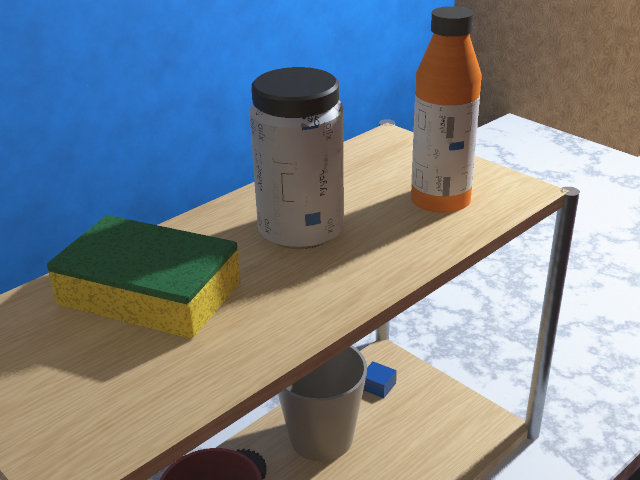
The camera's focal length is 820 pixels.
Relative to the camera, the block near <379, 379> is deeper than the jar near <298, 156> by 0.290 m.
Measured point to point, the block near <379, 379> and the bottle near <446, 114> are 0.344 m apart.
Measured in 3D, the distance from the jar near <298, 156> to the sponge near <146, 275> is 0.131 m.
The range from the camera to the sponge near <146, 275> is 0.521 m.
From where the picture was taken, the bottle near <446, 114> is about 0.604 m away.
